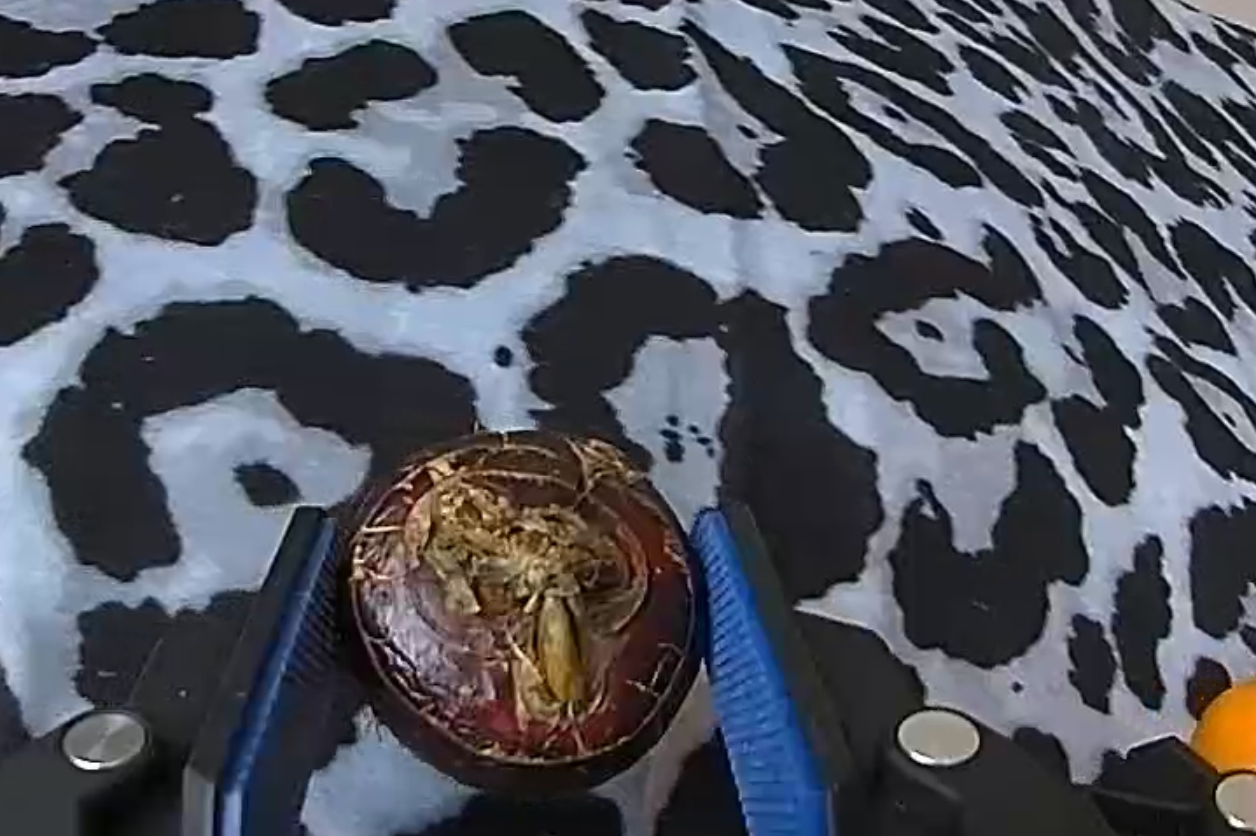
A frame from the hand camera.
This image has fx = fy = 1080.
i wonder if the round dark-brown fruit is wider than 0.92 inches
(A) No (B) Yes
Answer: B
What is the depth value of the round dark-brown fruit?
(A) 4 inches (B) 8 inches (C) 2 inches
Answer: A
